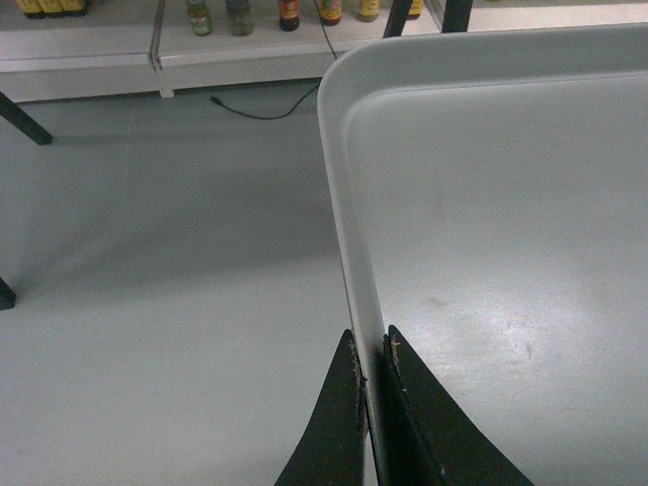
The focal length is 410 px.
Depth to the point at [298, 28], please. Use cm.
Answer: 129.5
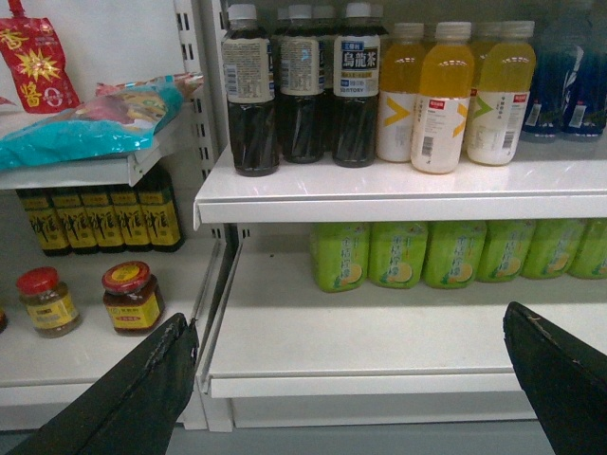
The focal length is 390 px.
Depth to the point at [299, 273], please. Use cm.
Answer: 78.3
